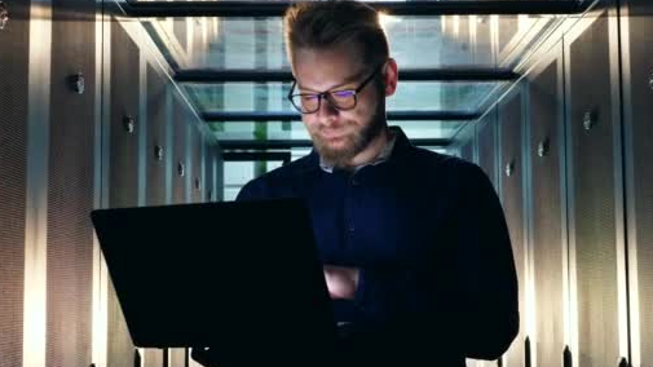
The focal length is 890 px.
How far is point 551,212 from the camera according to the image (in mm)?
5793

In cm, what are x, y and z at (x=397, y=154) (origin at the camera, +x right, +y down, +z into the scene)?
(16, -7, 200)

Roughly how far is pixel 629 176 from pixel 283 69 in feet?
10.1

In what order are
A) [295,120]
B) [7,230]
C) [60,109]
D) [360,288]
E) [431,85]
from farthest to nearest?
1. [295,120]
2. [431,85]
3. [60,109]
4. [7,230]
5. [360,288]

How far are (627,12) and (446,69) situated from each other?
8.44ft

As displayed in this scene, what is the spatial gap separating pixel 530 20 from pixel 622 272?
192cm

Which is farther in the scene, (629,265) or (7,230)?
(629,265)

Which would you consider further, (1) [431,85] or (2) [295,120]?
(2) [295,120]

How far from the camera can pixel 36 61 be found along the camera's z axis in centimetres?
318

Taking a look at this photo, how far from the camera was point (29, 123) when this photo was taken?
10.1 feet

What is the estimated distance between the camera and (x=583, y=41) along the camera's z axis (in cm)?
490

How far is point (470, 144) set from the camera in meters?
9.22

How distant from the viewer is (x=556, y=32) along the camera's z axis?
5477 mm

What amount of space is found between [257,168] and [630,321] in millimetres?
7150

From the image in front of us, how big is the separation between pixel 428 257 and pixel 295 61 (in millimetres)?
518

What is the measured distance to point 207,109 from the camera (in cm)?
831

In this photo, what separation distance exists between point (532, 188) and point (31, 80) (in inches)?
164

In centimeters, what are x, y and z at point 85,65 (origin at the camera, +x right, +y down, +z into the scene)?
(-107, -53, 394)

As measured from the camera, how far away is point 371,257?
6.24 feet

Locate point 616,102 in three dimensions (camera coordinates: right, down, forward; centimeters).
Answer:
(138, -38, 424)

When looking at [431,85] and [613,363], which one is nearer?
[613,363]

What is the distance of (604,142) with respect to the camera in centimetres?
447

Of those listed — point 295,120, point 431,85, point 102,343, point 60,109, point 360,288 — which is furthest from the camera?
point 295,120
